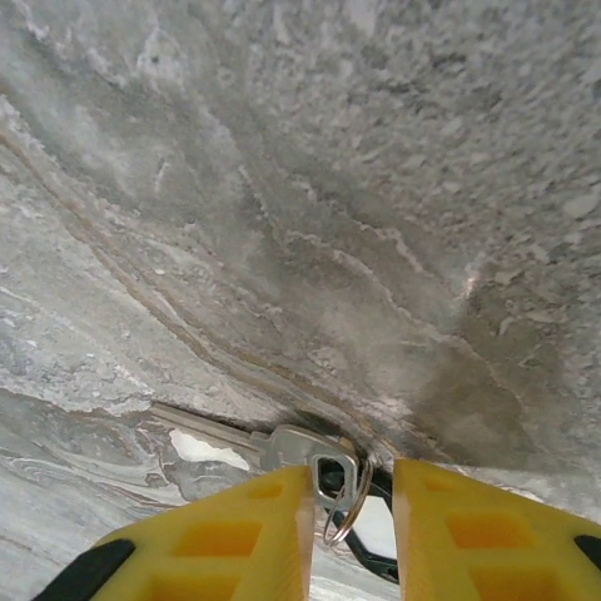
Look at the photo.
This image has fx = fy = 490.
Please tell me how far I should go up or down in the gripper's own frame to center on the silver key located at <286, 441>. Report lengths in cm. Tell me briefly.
Just 0.1 centimetres up.

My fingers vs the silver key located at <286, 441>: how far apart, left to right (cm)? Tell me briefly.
1.4 centimetres to the left, approximately.

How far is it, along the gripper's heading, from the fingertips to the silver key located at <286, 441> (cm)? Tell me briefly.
About 1.1 centimetres.

